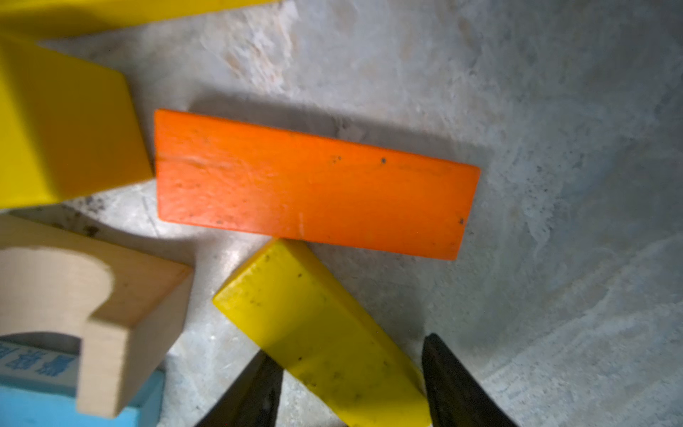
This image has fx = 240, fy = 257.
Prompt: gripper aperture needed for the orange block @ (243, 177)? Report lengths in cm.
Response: 2.8 centimeters.

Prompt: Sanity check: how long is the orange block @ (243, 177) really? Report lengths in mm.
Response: 89 millimeters.

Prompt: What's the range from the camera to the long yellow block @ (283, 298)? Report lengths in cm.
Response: 7.5 centimeters.

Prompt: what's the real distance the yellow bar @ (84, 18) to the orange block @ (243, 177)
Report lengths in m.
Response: 0.051 meters.

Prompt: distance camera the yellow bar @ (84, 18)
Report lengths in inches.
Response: 2.3 inches.

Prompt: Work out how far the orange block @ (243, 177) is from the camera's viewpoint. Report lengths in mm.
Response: 65 millimeters.

